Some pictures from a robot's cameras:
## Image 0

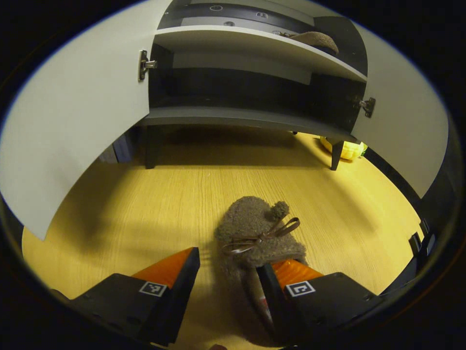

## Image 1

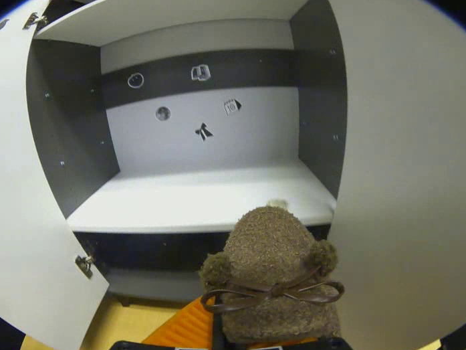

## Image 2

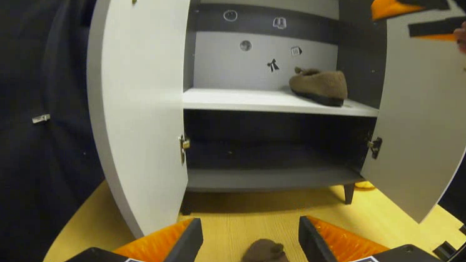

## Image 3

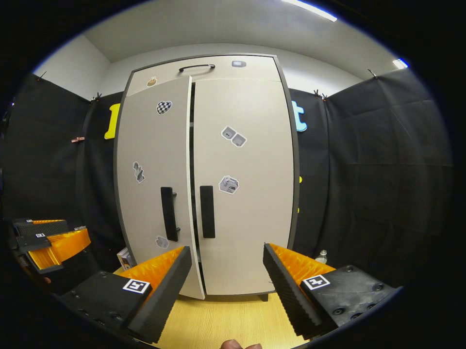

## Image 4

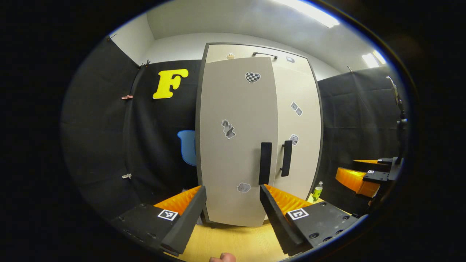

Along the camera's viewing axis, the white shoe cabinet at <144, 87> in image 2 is twenty centimetres out.
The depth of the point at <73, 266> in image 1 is twenty-seven centimetres.
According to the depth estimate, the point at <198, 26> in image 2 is fifty-six centimetres from the camera.
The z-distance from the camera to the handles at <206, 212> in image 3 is thirty-five centimetres.
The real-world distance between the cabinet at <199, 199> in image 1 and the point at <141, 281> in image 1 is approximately twenty-four centimetres.
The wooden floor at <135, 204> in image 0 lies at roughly twenty-two centimetres from the camera.
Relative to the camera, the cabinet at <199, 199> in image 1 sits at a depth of thirty-seven centimetres.
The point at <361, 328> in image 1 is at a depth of seventeen centimetres.
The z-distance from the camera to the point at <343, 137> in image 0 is twenty-eight centimetres.
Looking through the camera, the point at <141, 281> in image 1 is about thirty-seven centimetres away.
